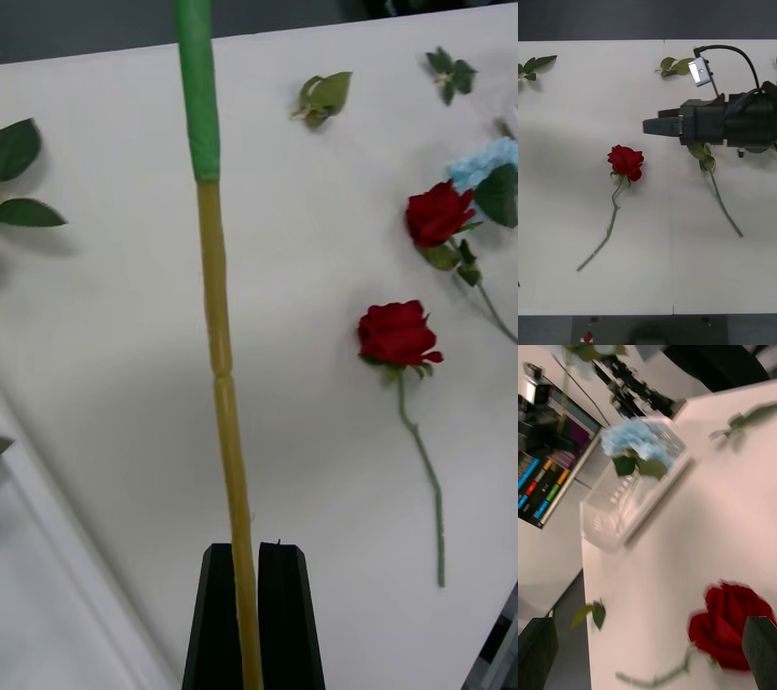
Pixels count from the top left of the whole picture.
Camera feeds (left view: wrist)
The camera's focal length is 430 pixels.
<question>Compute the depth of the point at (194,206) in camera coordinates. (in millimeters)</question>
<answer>417 mm</answer>
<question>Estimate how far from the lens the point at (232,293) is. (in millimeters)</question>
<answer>410 mm</answer>
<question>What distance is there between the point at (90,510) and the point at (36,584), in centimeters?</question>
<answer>5.5 cm</answer>
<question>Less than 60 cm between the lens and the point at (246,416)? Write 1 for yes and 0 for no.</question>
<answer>1</answer>
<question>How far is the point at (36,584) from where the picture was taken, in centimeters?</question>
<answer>27.7 cm</answer>
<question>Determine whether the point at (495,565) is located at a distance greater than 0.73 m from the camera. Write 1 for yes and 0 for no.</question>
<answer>0</answer>
